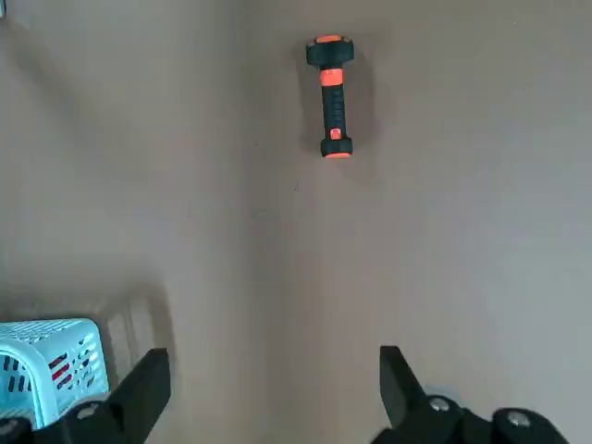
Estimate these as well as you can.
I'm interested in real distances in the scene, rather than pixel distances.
The estimated distance from point (129, 149) to point (22, 184) is 230 millimeters.
Along the camera's viewing axis, point (25, 343) is 531 millimeters out.
Of point (22, 184) and point (149, 388), the lower depth value goes to point (149, 388).
